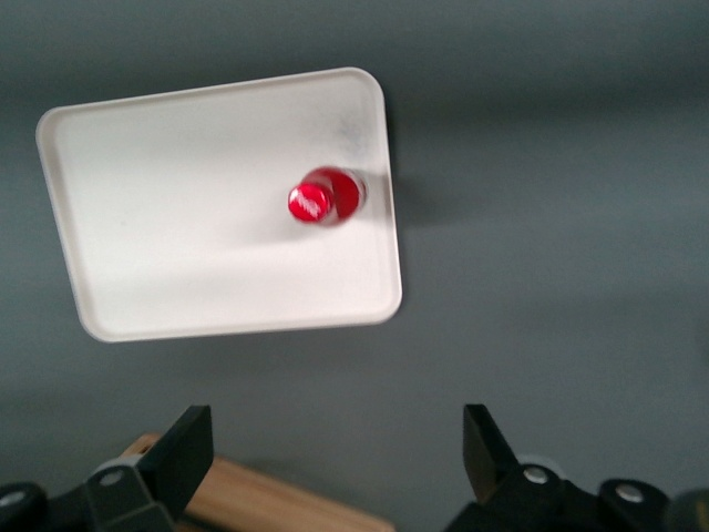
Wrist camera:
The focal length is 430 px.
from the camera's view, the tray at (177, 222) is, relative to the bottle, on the left.
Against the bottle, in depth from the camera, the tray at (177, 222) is farther.
